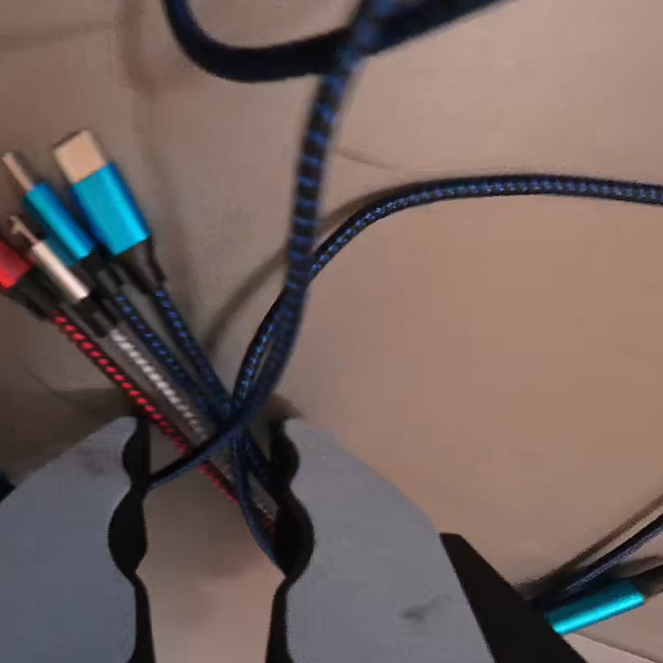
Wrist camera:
Depth to the spot at x=463, y=499, please. Reply in plain English.
It's roughly 16.4 cm from the lens.
What depth does the camera see the spot at x=376, y=379 at? Reply in plain English.
Close to 14.5 cm.
Find the depth of the spot at x=322, y=31. Reply in plain English.
I'd say 11.7 cm.
Checking: how far is the spot at x=561, y=537 from my camera right now? Reply in plain English.
Estimated at 17.5 cm.
